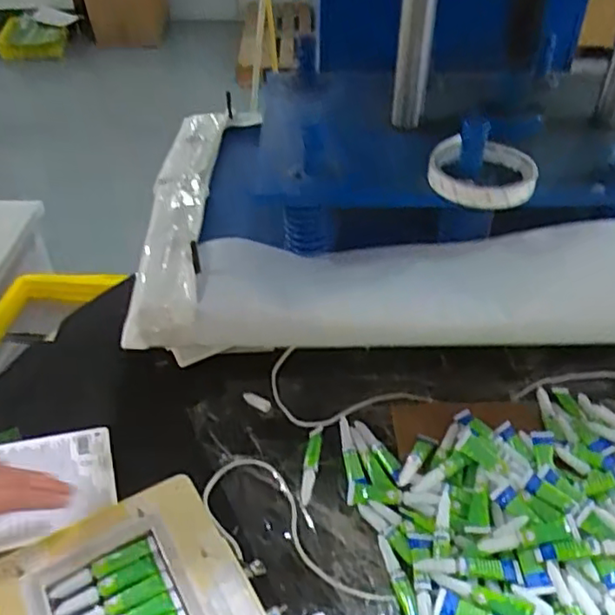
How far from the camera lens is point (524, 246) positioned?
1.750 feet

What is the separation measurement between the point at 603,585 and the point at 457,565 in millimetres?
110

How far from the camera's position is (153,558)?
493 millimetres

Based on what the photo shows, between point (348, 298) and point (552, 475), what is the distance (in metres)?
0.235

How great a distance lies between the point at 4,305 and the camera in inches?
43.88

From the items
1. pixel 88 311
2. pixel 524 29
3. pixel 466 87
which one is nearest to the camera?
pixel 524 29

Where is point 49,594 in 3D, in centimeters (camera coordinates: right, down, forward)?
(-19.6, 21.8, 47.4)

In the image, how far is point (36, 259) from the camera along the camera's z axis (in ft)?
4.428

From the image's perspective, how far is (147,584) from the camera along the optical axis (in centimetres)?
47.7

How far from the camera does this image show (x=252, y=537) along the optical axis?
1.798 feet

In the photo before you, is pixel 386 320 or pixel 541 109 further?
pixel 541 109

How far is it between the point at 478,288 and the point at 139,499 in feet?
1.099

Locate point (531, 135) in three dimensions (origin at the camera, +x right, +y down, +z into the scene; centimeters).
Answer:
(21.5, -16.6, 60.0)

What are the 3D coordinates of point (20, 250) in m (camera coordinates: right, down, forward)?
(-0.613, -0.121, 1.333)

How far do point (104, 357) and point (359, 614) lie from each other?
15.51 inches

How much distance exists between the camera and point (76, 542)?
502mm

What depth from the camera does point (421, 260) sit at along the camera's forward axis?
0.546 meters

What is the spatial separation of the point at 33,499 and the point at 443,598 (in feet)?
1.051

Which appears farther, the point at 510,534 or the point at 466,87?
the point at 466,87

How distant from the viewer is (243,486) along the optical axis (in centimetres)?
58.3

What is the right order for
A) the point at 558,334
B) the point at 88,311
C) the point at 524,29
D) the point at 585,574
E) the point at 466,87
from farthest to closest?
the point at 88,311
the point at 466,87
the point at 524,29
the point at 558,334
the point at 585,574

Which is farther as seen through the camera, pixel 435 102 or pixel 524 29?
pixel 435 102

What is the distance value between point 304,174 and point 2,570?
0.396 meters
